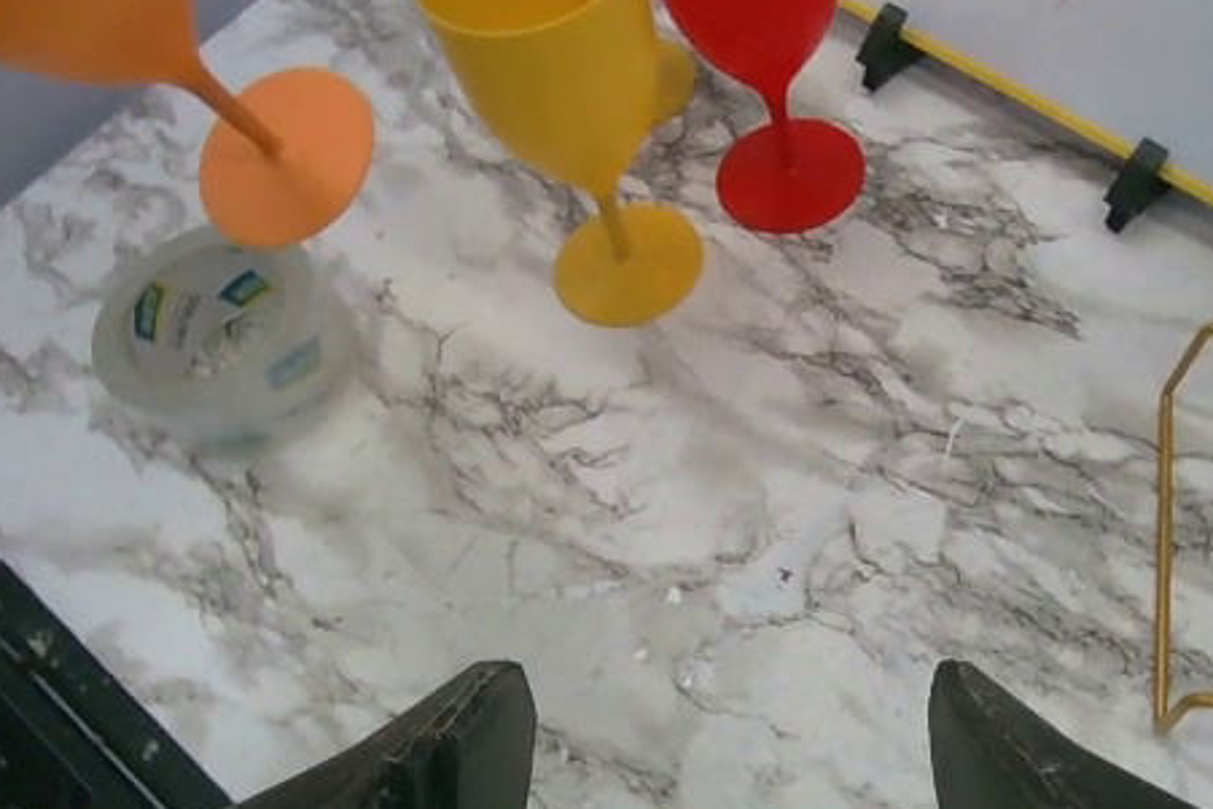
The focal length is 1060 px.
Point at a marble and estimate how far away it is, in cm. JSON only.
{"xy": [732, 517], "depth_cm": 45.0}
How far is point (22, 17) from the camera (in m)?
0.274
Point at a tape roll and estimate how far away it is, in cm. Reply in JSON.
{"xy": [229, 305], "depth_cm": 53.0}
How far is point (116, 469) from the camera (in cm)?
50.8
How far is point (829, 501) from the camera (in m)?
0.447
